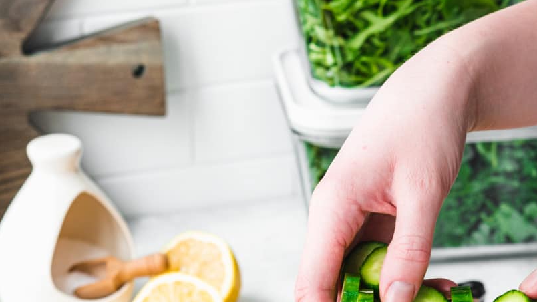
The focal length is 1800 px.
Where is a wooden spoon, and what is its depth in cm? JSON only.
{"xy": [115, 273], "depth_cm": 116.9}
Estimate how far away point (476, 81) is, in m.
0.919
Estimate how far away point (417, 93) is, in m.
0.900
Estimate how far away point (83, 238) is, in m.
1.224
